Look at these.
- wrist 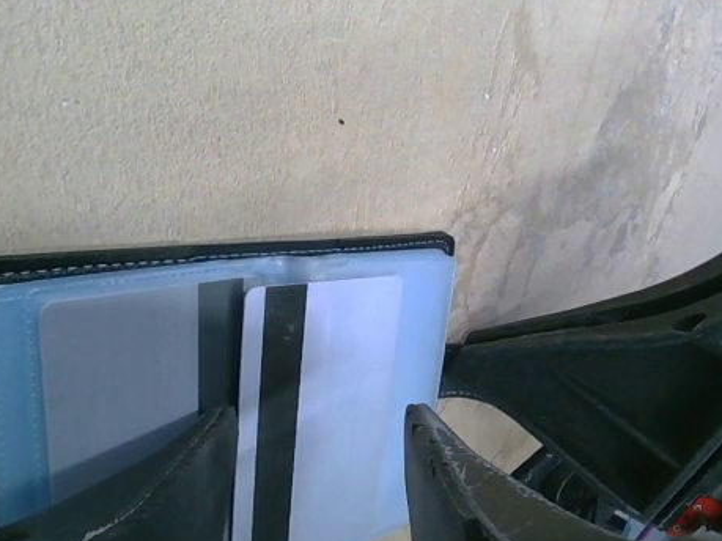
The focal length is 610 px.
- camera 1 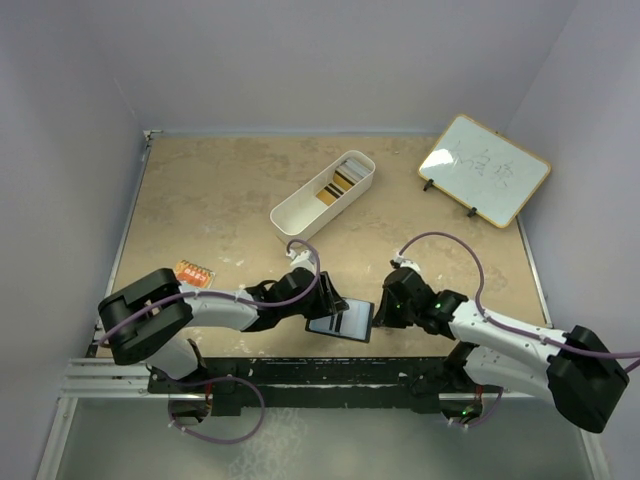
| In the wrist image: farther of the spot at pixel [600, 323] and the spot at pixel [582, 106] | spot at pixel [582, 106] |
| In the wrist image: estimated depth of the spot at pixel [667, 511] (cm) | 18.4 |
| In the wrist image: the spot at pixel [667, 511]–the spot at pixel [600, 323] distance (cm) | 6.2 |
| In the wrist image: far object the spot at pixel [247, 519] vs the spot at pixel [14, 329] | spot at pixel [247, 519] |
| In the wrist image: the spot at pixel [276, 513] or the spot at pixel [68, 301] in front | spot at pixel [68, 301] |
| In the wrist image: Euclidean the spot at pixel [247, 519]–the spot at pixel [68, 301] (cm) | 7.7 |
